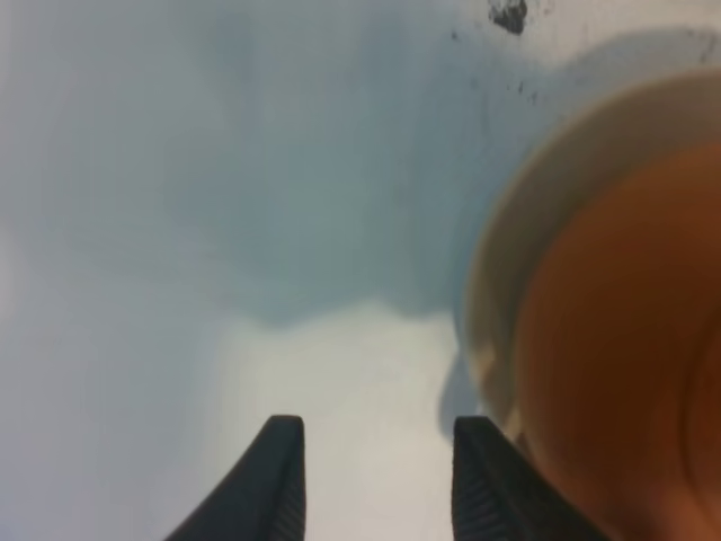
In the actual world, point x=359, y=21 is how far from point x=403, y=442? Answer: In the real scene, point x=359, y=21 and point x=403, y=442 are separated by 10 centimeters, point to point.
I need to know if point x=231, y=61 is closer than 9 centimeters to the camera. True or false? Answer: False
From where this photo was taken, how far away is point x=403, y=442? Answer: The depth of point x=403, y=442 is 17 centimeters.
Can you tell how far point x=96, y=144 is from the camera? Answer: In camera coordinates, point x=96, y=144 has a depth of 15 centimeters.
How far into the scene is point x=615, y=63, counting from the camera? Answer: From the lens, point x=615, y=63 is about 15 centimeters away.
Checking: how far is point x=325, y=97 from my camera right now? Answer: Point x=325, y=97 appears at a camera distance of 15 centimeters.
